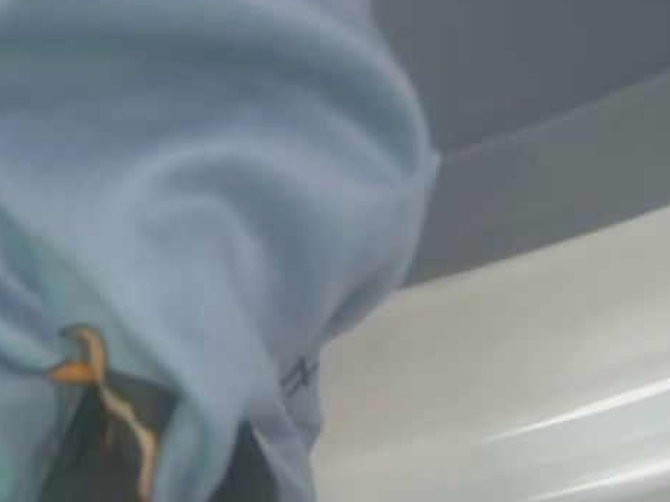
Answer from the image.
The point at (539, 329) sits 13.7 cm from the camera.
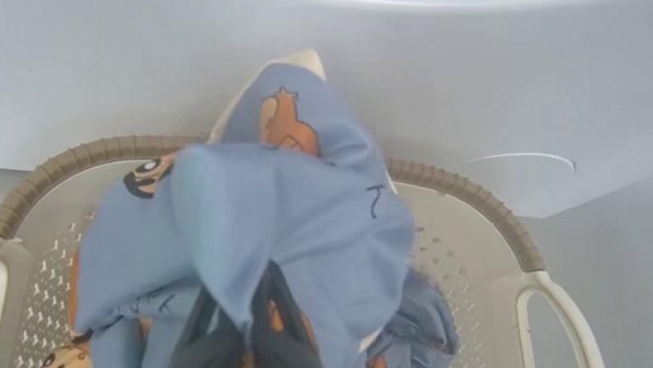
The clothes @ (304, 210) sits 10.3 cm from the camera.
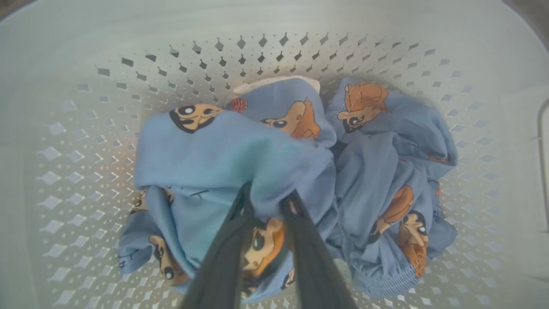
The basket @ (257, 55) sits 13.2 cm from the camera.
